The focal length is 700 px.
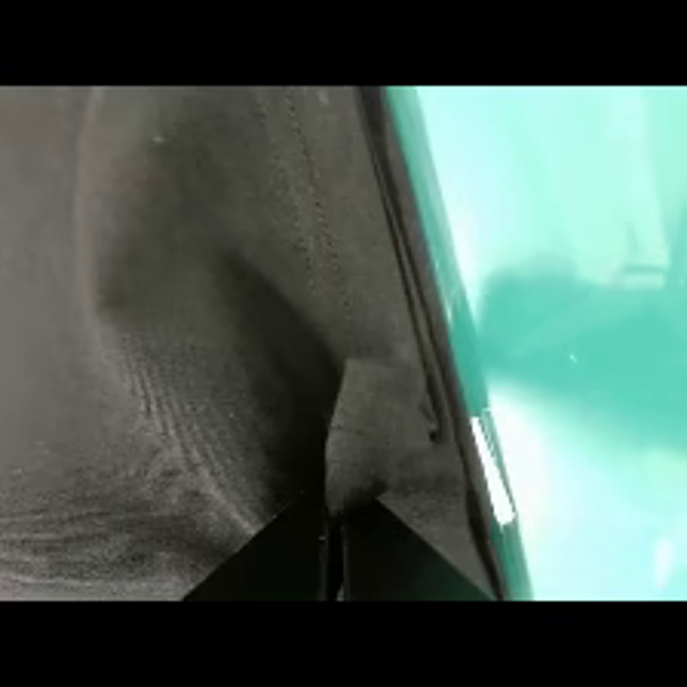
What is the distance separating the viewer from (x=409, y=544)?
12.5 centimetres

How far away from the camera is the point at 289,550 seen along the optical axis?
0.406 feet

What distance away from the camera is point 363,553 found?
0.123m

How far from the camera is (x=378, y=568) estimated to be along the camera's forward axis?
4.55 inches

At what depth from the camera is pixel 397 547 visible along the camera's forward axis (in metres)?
0.124

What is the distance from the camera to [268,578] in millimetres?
113

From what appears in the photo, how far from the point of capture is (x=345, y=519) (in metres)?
0.141

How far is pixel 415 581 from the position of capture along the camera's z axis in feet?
0.362
